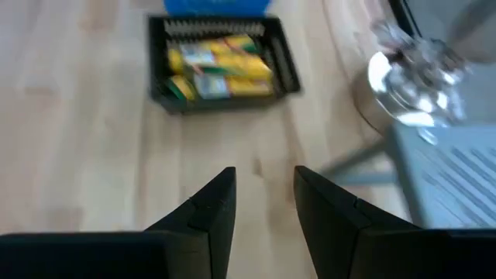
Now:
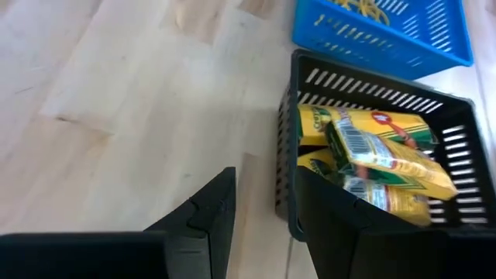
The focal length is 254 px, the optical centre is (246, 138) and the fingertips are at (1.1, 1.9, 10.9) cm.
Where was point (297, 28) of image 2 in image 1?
[167, 4]
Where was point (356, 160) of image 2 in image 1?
[192, 63]
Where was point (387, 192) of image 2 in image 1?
[226, 80]
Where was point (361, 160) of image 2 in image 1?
[195, 62]
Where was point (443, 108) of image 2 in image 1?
[262, 26]
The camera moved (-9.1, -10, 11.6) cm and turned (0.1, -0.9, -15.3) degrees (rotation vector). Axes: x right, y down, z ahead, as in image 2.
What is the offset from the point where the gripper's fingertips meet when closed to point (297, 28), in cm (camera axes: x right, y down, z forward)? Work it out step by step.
Match in image 1: (167, 4)
Lens distortion: small
With the camera's turn undone = (167, 4) rotated by (-0.1, 0.9, 15.3) degrees = (209, -10)
Disparity in x = 209 - 297 = -88 px
Pixels from centre = 209 - 246 = -37 px
Depth = (focal length * move right - pixels from centre * move ahead) / disparity = (254 * (-9.1) - (-37) * 11.6) / (-88) = (-2311.4 - (-429.2)) / (-88) = -1882.2 / (-88) = 21.4 cm
Right of the camera = (x - centre x) * depth / focal length = (297 - 246) * 21.4 / 254 = 4.3 cm
Down from the camera = (y - centre y) * depth / focal length = (28 - 138) * 21.4 / 254 = -9.3 cm
Offset = (right, down, depth) - fingertips = (4.3, -9.3, 21.4) - (1.1, 1.9, 10.9) = (3.2, -11.2, 10.5) cm
Between the fingers? no
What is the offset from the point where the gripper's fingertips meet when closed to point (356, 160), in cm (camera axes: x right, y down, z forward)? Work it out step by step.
Match in image 1: (192, 63)
Lens distortion: small
With the camera's turn undone = (192, 63) rotated by (-0.1, 0.9, 15.3) degrees = (218, 53)
Disparity in x = 218 - 356 = -138 px
Pixels from centre = 218 - 246 = -28 px
Depth = (focal length * move right - pixels from centre * move ahead) / disparity = (254 * (-9.1) - (-28) * 11.6) / (-138) = (-2311.4 - (-324.8)) / (-138) = -1986.6 / (-138) = 14.4 cm
Right of the camera = (x - centre x) * depth / focal length = (356 - 246) * 14.4 / 254 = 6.2 cm
Down from the camera = (y - centre y) * depth / focal length = (160 - 138) * 14.4 / 254 = 1.2 cm
Offset = (right, down, depth) - fingertips = (6.2, 1.2, 14.4) - (1.1, 1.9, 10.9) = (5.1, -0.7, 3.5) cm
Between the fingers? no
